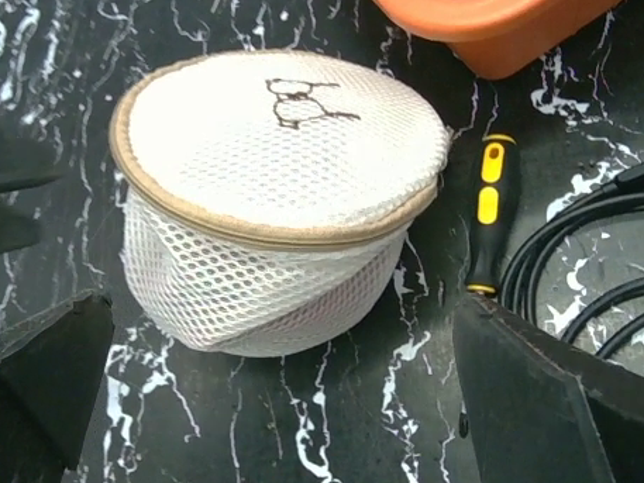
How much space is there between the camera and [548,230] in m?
0.315

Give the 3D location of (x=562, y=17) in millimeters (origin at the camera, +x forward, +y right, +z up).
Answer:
(314, 124, 115)

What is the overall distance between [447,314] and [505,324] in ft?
0.714

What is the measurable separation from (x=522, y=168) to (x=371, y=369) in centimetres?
13.9

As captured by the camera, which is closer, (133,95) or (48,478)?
(48,478)

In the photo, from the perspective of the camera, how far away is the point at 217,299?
0.260 meters

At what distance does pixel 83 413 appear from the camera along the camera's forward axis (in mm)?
130

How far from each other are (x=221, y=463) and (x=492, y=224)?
20.4 cm

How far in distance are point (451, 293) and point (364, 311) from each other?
0.174 ft

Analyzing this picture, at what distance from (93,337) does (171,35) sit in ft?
1.272

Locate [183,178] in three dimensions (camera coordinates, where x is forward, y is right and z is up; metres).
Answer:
(0.247, -0.056, 0.026)

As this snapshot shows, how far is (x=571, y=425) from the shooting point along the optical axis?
0.086 metres

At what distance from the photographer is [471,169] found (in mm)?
352

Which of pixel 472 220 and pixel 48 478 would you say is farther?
pixel 472 220

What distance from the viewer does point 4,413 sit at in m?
0.096

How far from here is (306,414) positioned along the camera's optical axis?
1.127ft

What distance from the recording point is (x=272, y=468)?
1.121 ft

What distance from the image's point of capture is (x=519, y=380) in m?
0.105

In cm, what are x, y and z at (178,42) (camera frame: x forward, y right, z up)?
(46.8, -11.1, 15.4)

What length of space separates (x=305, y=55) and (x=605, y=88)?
0.167 metres

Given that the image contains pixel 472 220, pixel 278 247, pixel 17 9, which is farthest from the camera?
pixel 17 9

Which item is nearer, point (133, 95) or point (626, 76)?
point (133, 95)

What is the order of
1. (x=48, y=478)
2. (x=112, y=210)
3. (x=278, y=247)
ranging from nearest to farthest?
(x=48, y=478) → (x=278, y=247) → (x=112, y=210)
